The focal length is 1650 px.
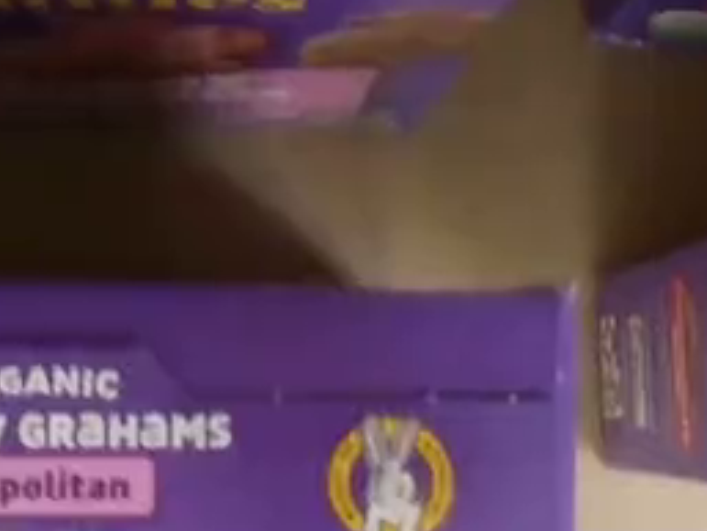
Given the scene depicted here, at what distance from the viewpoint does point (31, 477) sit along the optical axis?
20.2 cm

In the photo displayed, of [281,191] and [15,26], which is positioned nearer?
[15,26]

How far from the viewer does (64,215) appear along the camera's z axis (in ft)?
1.335

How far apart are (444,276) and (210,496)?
8.39 inches

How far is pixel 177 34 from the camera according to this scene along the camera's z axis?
0.293 m

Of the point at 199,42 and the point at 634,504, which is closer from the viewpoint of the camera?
the point at 199,42

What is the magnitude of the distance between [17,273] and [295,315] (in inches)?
8.34

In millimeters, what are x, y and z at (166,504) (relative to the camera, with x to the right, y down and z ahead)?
(-23, 30, 204)

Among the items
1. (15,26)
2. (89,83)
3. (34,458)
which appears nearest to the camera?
(34,458)

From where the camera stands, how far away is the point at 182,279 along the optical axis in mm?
408

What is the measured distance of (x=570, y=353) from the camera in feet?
0.698

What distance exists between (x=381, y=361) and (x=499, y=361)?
15 mm

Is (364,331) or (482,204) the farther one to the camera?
(482,204)

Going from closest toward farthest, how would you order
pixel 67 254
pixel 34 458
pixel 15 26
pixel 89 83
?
pixel 34 458 → pixel 15 26 → pixel 89 83 → pixel 67 254

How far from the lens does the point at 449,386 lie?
209 millimetres

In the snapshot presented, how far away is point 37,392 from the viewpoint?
203 millimetres

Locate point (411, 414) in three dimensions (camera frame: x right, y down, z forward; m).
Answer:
(0.007, 0.019, 0.208)

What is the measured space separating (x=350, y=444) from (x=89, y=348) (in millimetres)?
35

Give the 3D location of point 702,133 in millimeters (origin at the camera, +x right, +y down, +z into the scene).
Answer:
(85, -32, 420)

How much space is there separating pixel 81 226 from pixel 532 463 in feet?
0.724

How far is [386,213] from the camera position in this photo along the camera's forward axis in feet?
1.353

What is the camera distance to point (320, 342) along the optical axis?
208 millimetres

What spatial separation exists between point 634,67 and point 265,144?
0.092m
